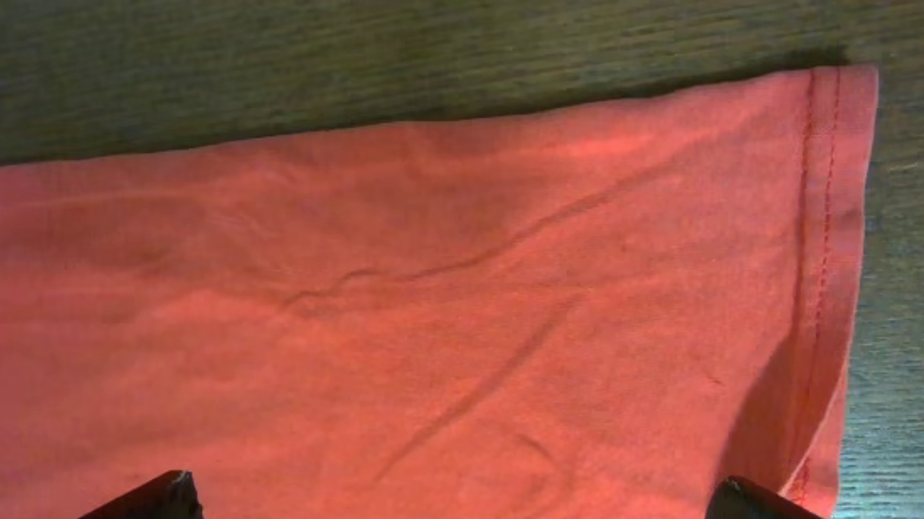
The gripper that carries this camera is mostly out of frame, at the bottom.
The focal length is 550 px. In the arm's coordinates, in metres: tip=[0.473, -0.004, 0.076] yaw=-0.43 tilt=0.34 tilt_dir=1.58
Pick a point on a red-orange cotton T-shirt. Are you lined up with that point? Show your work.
Red-orange cotton T-shirt: pixel (461, 331)
Where the gripper would land: (493, 377)
Offset right in the image: about -0.011 m
Offset up in the image: about 0.015 m
Image right, in the arm's axes = (cos(yaw), sin(yaw)) = (cos(-0.43), sin(-0.43)) = (0.909, -0.417)
Image up, in the arm's axes = (-sin(yaw), cos(yaw)) = (0.417, 0.909)
Move = offset right * image right + offset up * image up = -0.011 * (0.909, -0.417) + 0.015 * (0.417, 0.909) = (-0.004, 0.018) m
Target = tip + move = (0.473, -0.004) + (-0.004, 0.018) = (0.469, 0.014) m
Distance to move = sqrt((-0.004)^2 + 0.018^2) = 0.018 m
Lined up (within 0.02 m)? 0.018 < 0.02, so yes
